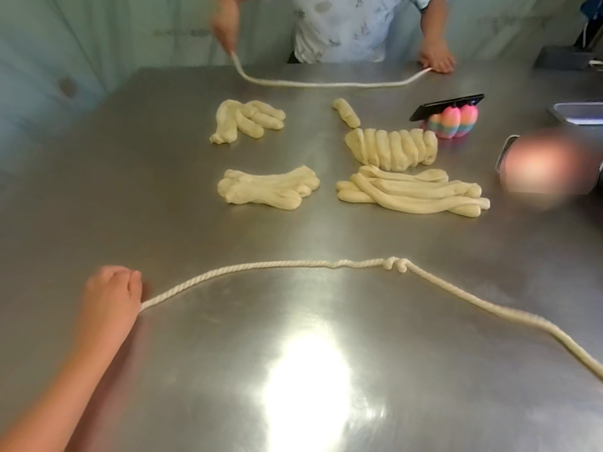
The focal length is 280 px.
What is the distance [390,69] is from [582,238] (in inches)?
48.86

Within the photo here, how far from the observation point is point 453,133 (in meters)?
0.691

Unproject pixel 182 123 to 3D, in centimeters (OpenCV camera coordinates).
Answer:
(-44.4, -38.3, 105.6)

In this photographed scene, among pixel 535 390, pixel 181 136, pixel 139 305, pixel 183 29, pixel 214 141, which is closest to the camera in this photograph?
pixel 535 390

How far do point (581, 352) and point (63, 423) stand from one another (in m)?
0.624

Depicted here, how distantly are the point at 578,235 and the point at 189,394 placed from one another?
0.653 m

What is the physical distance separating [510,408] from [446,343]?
9.0 centimetres

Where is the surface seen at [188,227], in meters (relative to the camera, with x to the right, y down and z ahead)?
(-0.436, 0.004, 1.091)

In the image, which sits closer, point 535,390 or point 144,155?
point 535,390

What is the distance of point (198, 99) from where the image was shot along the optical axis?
1146 mm

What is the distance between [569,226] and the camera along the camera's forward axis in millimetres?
496

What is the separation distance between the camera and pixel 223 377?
1.250 ft

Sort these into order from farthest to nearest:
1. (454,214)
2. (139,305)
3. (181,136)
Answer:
1. (181,136)
2. (454,214)
3. (139,305)

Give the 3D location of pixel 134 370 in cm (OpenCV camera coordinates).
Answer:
(-22.5, 19.5, 38.3)

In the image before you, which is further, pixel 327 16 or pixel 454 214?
pixel 327 16

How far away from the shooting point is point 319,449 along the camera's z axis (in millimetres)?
326

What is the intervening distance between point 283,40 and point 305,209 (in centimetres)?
123.5

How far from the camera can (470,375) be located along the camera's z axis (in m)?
0.362

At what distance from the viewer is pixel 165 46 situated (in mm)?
1517

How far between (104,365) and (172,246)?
74.5cm

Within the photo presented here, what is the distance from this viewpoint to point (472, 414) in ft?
1.110

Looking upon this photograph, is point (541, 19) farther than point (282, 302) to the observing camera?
Yes

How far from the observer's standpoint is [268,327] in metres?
0.415
